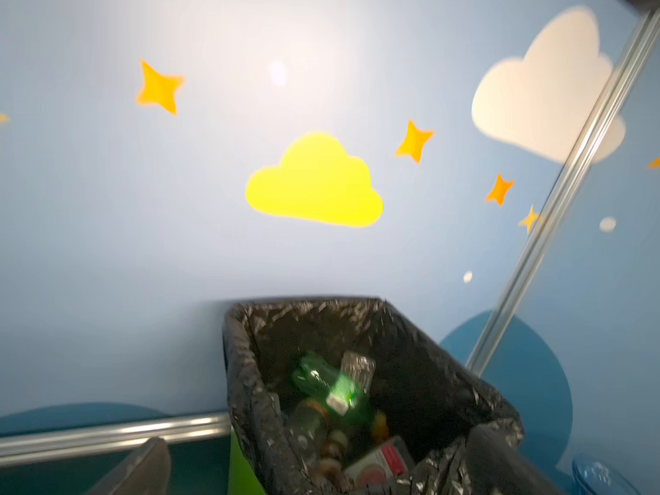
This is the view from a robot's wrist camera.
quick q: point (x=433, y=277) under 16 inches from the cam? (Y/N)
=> N
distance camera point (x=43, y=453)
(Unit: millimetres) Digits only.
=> 426
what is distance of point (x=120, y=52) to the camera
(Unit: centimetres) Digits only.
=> 32.7
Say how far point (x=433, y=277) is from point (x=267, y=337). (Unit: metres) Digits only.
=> 0.406
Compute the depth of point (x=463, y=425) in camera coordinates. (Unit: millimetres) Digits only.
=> 374
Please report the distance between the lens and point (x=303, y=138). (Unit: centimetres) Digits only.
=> 44.3
